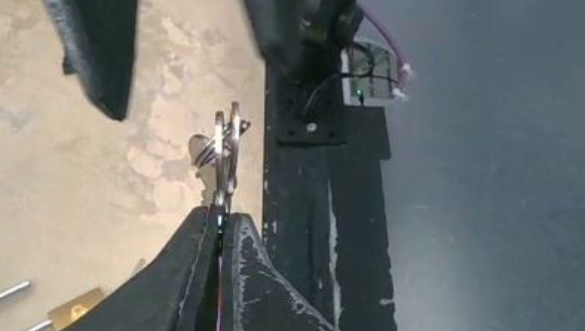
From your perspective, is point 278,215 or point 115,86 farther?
point 278,215

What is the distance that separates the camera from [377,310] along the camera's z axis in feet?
1.788

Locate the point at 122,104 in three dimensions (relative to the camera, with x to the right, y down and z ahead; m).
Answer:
(-0.042, -0.015, 0.156)

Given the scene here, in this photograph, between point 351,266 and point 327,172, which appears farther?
point 327,172

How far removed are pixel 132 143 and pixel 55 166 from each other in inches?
3.00

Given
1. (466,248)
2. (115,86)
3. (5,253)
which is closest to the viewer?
(115,86)

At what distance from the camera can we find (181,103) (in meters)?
0.656

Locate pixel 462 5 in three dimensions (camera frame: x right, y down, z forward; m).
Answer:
(0.203, -0.194, 0.768)

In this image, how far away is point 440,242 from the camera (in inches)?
23.08

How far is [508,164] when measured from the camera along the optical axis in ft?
2.107

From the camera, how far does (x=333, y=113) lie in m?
0.652

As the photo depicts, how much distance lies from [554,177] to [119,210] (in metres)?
0.418

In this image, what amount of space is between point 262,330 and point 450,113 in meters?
0.619

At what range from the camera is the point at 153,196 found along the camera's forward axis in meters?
0.592

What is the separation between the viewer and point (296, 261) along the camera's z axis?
56.5 cm

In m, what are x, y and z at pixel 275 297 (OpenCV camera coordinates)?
(-0.003, 0.019, 0.094)

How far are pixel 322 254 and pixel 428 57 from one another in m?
0.277

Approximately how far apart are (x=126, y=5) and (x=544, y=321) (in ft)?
1.623

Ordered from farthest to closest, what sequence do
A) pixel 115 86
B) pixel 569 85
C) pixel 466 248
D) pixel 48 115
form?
1. pixel 569 85
2. pixel 48 115
3. pixel 466 248
4. pixel 115 86

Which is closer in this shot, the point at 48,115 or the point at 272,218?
the point at 272,218

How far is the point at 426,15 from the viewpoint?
0.754 m

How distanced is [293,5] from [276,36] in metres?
0.013

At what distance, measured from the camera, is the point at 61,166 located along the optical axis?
60.0 centimetres
